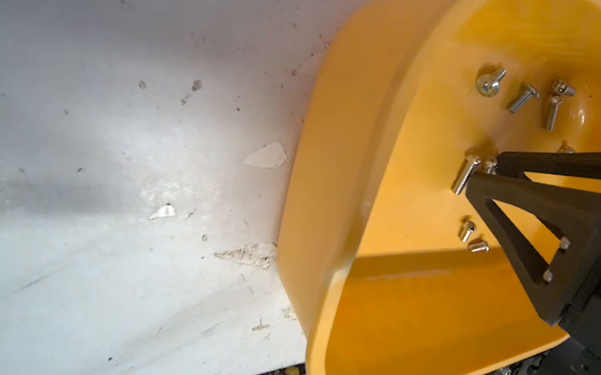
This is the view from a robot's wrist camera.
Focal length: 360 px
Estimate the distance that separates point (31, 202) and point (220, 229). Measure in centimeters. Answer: 6.3
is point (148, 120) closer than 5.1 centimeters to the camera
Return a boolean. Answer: False
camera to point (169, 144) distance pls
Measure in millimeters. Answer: 134
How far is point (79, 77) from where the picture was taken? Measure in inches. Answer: 4.6
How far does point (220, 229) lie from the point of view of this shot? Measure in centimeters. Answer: 15.7
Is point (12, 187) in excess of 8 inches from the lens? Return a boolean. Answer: False
